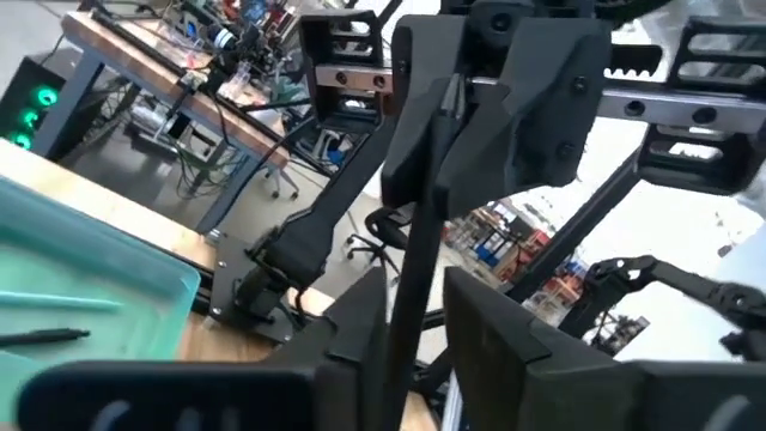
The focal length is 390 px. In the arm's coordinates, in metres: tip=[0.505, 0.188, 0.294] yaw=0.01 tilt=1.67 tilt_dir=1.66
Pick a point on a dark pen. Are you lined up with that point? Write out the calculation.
Dark pen: at (46, 335)
Where the gripper would land, going straight down: (418, 290)
Gap right in the image ≈ -0.164 m
Gap up in the image ≈ 0.197 m (measured parallel to the ground, though from here the point appears below the landing spot)
Image right, in the arm's axes = (cos(yaw), sin(yaw)) = (cos(0.01), sin(0.01)) = (1.000, 0.010)
Image up, in the arm's axes = (-sin(yaw), cos(yaw)) = (-0.010, 1.000)
Move = gap right * image right + gap up * image up = -0.164 * (1.000, 0.010) + 0.197 * (-0.010, 1.000) = (-0.166, 0.195) m
Target = tip + move = (0.505, 0.188) + (-0.166, 0.195) = (0.339, 0.383) m
Length of the move = sqrt((-0.166)^2 + 0.195^2) = 0.256 m
Lined up (within 0.02 m)? 0.256 >= 0.02, so no
